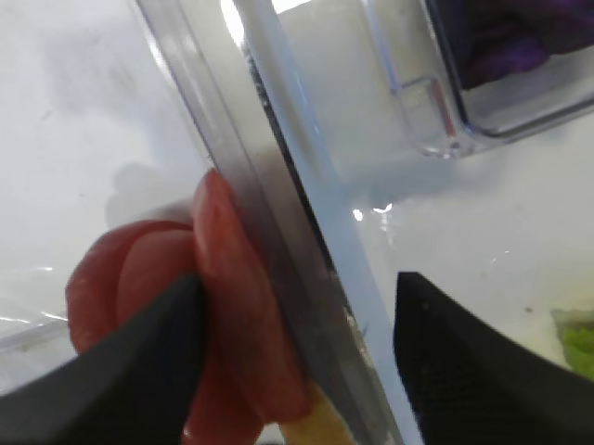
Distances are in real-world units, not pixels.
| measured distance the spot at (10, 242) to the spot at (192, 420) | 11.7 cm. |
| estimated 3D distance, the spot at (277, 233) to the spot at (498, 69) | 9.3 cm. |
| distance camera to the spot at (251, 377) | 12.5 cm. |
